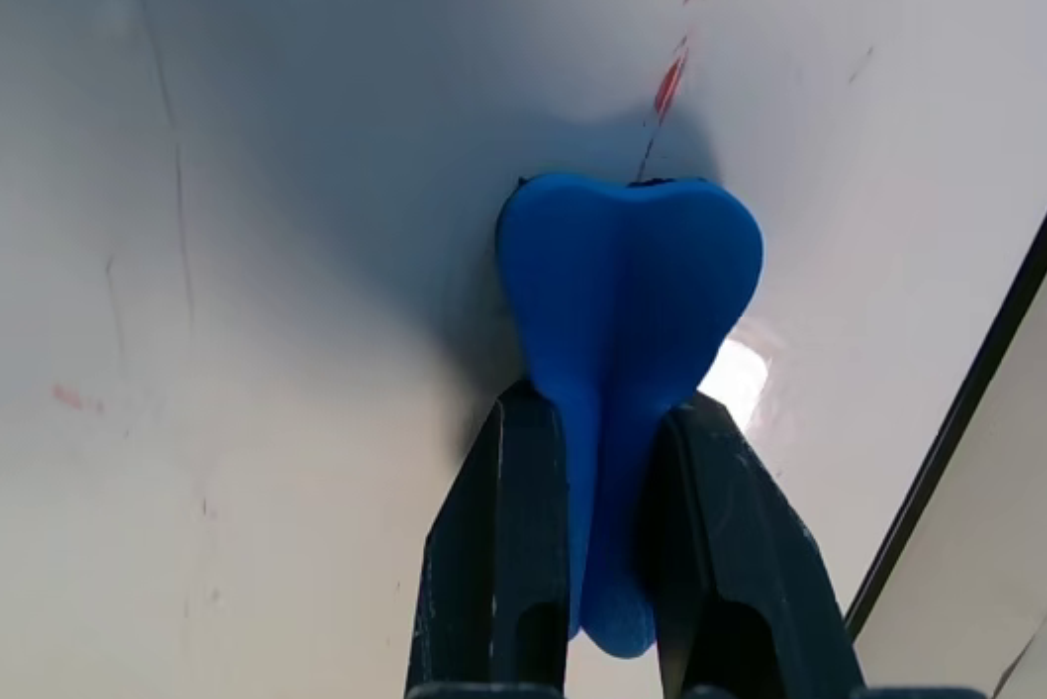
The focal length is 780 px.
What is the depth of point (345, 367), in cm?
12.3
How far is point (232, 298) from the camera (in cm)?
11.2
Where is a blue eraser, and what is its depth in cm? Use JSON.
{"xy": [630, 298], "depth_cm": 10.3}
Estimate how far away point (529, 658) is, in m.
0.075
